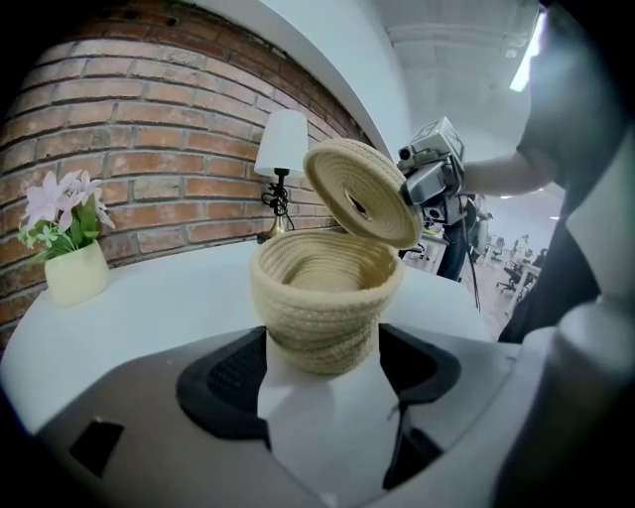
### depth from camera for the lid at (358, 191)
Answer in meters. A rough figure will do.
Looks like 0.20 meters.

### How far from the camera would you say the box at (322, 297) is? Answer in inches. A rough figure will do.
I'd estimate 3 inches.

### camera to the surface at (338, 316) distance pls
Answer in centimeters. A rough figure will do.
Looks like 8 centimeters.

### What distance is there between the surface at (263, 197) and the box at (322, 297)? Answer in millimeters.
I'd say 493 millimeters.

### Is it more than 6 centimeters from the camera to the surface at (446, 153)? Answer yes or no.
yes

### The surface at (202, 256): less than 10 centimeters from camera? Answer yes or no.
no

